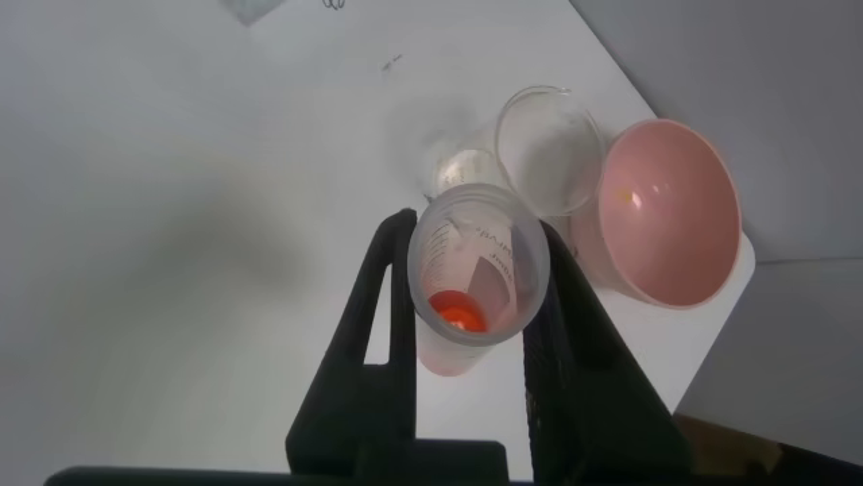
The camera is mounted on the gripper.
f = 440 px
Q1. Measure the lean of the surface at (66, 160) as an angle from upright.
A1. 90 degrees

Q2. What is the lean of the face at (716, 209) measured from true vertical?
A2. 20 degrees

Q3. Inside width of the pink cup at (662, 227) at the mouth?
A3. 14 cm

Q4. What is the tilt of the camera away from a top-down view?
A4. 22 degrees

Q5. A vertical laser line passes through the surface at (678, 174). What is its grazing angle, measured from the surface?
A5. 27 degrees

